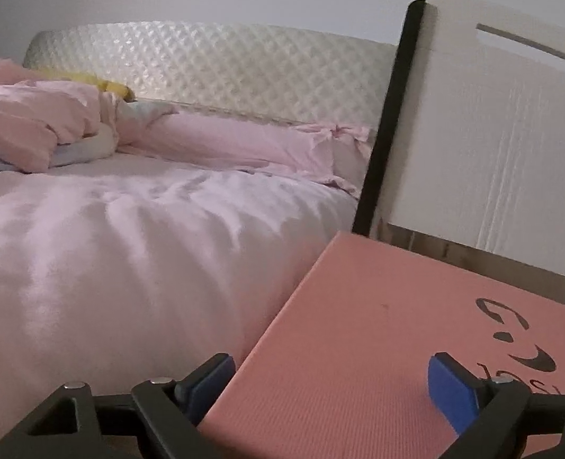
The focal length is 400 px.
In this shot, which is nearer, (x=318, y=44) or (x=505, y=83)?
(x=505, y=83)

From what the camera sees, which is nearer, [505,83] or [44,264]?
[44,264]

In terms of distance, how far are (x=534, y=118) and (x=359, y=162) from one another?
2.045 ft

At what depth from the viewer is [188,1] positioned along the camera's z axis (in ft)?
4.63

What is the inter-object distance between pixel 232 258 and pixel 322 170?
2.237 feet

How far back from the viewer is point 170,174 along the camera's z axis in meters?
0.57

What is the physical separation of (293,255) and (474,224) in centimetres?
24.3

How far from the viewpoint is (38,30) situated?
1.66 metres

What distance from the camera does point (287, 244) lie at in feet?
1.09

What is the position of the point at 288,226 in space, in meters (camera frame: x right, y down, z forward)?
(0.005, -0.003, 0.370)

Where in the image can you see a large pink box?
(388,346)

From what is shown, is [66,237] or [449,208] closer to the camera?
[66,237]

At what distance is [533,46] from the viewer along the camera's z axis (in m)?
0.41

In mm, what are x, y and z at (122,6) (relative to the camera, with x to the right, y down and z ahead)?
(-755, -1027, 1500)

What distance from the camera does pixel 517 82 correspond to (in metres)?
0.41

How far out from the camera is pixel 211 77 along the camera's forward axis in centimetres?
131.0

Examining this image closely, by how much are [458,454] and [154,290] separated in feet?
0.49

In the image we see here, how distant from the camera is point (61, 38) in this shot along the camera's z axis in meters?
1.54
